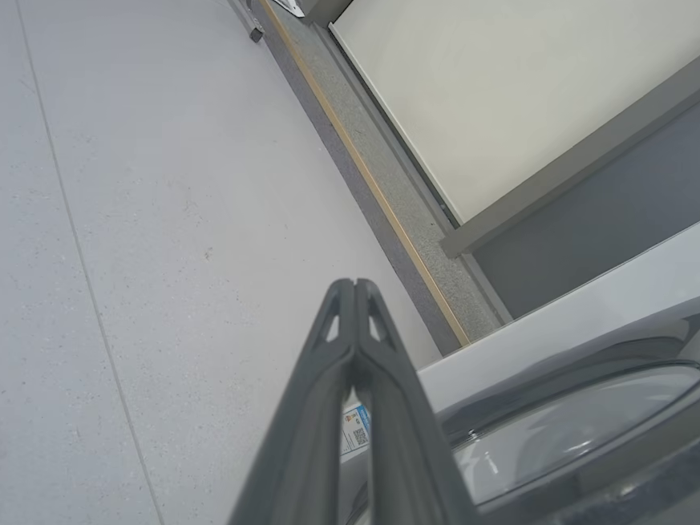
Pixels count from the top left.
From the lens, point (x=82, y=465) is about 526 millimetres away.
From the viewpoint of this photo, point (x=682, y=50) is 1122 millimetres away.
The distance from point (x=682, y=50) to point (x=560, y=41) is 376 millimetres.
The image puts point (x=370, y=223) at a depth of 1461 millimetres.
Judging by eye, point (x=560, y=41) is 1327 millimetres from the camera.
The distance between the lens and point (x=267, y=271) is 976 millimetres.
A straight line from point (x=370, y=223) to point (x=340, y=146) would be 339 millimetres long.
